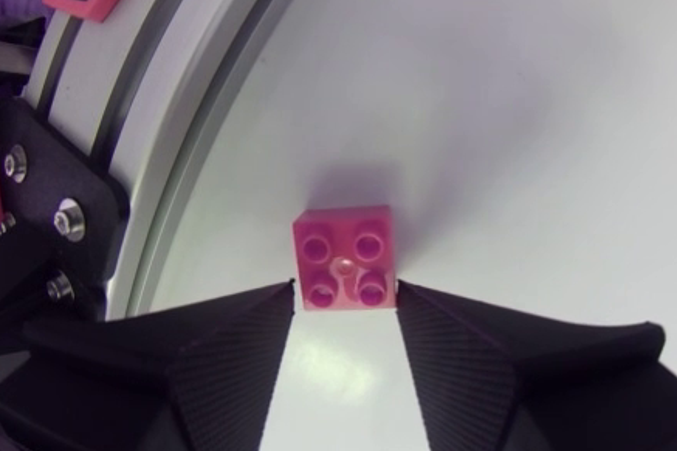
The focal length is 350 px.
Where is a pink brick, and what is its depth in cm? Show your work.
Location: (344, 244)
Opposite edges: (298, 261), (392, 256)
Size in the image = sqrt((392 - 298)**2 + (261 - 256)**2) = 94 px
Physical size ~ 3.5 cm
Distance = focal length * physical size / size in the image = 350 * 3.5 / 94 = 13.0 cm
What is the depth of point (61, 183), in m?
0.088
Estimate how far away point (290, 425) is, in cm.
15.1
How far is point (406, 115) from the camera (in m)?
0.121
